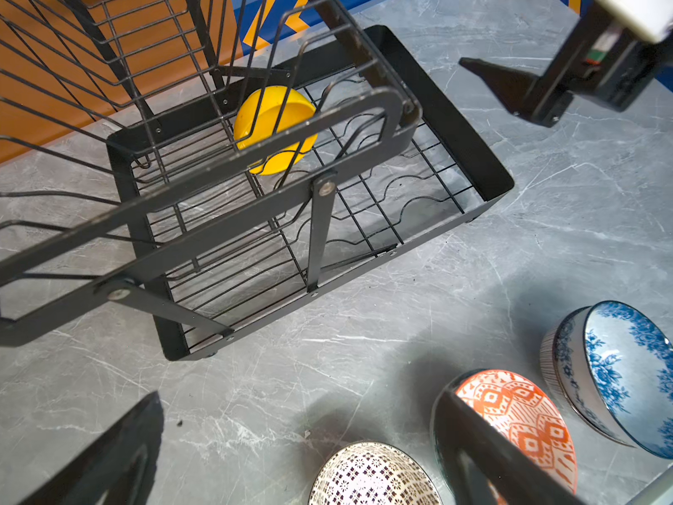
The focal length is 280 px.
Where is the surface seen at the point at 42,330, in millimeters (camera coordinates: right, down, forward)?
(-121, 30, 101)

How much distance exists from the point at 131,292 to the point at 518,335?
1.309 feet

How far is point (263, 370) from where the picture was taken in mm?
322

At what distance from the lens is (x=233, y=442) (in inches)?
11.71

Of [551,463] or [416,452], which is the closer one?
[551,463]

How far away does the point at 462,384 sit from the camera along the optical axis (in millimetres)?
273

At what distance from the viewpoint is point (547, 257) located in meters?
0.40

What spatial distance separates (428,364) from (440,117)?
11.51 inches

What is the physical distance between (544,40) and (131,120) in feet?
2.28

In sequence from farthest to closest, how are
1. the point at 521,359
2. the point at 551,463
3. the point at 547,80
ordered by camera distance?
the point at 521,359
the point at 551,463
the point at 547,80

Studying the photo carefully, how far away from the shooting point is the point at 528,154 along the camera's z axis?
0.45 meters

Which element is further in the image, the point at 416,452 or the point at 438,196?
the point at 438,196

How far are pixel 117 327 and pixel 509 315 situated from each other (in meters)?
0.48

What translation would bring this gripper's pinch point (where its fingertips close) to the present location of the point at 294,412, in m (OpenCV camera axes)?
(-0.036, 0.116, 0.219)

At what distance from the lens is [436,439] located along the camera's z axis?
10.7cm

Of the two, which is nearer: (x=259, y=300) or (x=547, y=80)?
(x=547, y=80)

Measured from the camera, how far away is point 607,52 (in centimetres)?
15.7

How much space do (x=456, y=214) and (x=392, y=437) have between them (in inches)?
10.43

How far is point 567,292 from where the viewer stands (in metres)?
0.39

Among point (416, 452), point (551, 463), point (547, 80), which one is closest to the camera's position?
point (547, 80)

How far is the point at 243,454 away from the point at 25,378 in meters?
0.27

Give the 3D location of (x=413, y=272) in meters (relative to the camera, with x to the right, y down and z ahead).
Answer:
(0.094, 0.023, 0.375)

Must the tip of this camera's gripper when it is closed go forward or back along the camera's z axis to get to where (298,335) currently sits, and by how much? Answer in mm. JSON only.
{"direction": "forward", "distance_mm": 243}

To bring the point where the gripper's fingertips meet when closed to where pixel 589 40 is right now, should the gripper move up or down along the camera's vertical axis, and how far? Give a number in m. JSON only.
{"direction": "up", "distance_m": 0.150}

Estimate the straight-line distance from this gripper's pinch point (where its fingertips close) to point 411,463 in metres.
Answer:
0.22

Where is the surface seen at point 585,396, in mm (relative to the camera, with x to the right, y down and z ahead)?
(207, 113, 270)

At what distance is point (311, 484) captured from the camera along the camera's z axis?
296 mm
